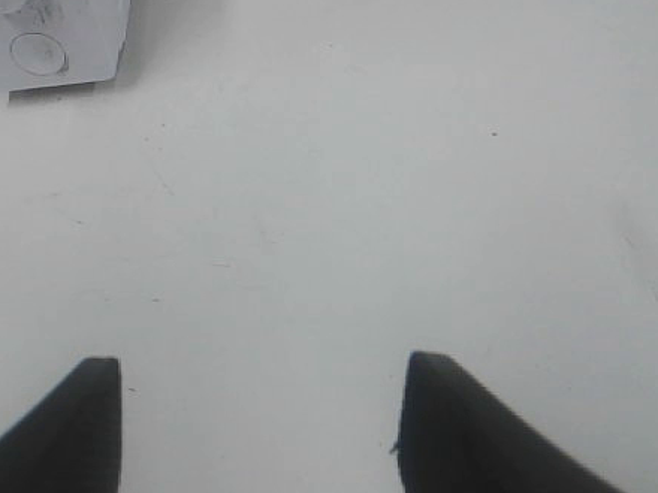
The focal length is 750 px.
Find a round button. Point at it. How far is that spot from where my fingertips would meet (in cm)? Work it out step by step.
Where the fingertips would meet: at (261, 409), depth: about 12.0 cm
Round button: at (39, 56), depth: about 50.9 cm
Ahead = object depth - fingertip depth = 50.9 - 12.0 = 38.9 cm
Right of the fingertips: about -15.0 cm
Down from the fingertips: about -14.0 cm
Straight-line distance = sqrt(ahead^2 + right^2 + down^2) = sqrt(38.9^2 + (-15.0)^2 + (-14.0)^2) = 44.0 cm
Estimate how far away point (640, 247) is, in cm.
41.0
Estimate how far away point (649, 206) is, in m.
0.43
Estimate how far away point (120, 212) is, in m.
0.47
